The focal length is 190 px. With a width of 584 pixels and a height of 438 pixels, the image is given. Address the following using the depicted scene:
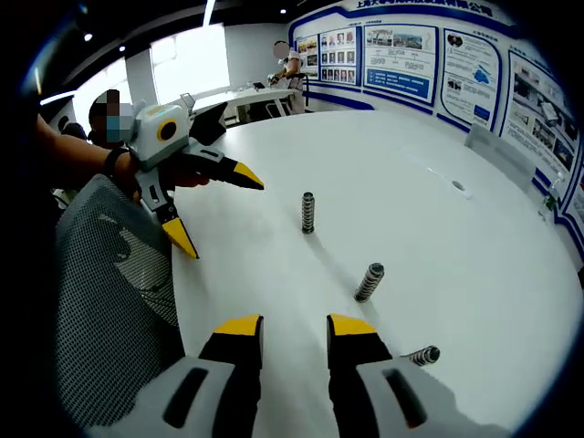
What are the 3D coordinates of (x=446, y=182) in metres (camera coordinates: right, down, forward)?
(0.363, -0.101, 0.351)

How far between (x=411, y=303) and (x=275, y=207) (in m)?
0.234

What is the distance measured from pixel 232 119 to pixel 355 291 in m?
4.559

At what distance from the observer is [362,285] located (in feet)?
0.553

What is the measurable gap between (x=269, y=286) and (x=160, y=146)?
204 mm

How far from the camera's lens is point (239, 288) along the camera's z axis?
0.202 meters

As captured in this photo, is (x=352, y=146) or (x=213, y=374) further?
(x=352, y=146)

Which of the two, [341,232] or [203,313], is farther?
[341,232]

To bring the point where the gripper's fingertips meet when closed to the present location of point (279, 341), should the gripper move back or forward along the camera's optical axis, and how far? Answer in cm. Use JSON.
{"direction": "forward", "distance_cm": 3.4}

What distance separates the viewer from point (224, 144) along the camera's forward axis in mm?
533

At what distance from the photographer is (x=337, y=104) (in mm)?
2844

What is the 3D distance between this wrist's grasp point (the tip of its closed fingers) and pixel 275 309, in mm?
69

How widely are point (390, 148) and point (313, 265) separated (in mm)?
444

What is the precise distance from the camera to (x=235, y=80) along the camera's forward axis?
10.149ft

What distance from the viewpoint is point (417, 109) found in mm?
1636

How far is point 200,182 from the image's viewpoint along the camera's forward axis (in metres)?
0.259

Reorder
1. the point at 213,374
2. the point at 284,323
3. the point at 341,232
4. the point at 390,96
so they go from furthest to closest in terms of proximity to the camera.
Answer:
the point at 390,96
the point at 341,232
the point at 284,323
the point at 213,374

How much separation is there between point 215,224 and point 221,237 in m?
0.032

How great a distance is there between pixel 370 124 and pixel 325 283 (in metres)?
0.692

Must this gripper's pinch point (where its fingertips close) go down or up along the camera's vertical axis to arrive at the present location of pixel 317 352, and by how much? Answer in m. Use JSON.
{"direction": "down", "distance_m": 0.057}

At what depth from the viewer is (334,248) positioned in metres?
0.238

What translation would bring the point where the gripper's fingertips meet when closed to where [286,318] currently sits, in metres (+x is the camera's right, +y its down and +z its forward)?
(-0.013, 0.032, 0.051)

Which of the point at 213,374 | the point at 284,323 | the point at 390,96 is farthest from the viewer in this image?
the point at 390,96

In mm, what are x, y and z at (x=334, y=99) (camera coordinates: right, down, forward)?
(683, -2223, 2829)

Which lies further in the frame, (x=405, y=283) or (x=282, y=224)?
(x=282, y=224)

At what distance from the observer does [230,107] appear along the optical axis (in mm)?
1672

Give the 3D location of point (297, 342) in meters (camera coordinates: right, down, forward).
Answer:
(0.001, 0.112, 0.159)
